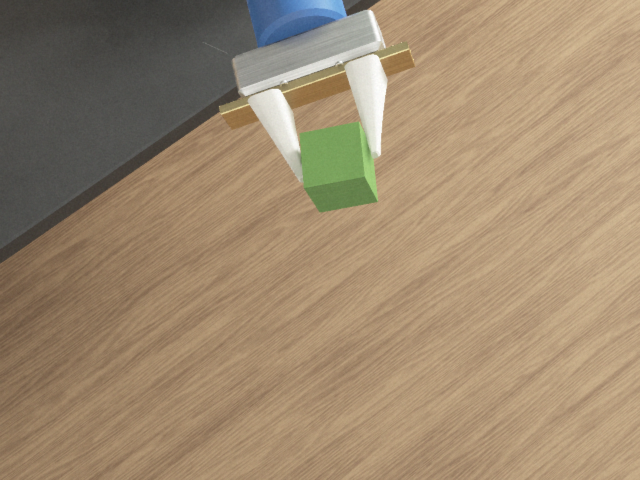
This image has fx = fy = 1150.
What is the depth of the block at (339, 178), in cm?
65.3
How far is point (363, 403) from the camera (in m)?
1.704
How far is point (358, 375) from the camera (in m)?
1.716
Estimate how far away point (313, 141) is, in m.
0.637
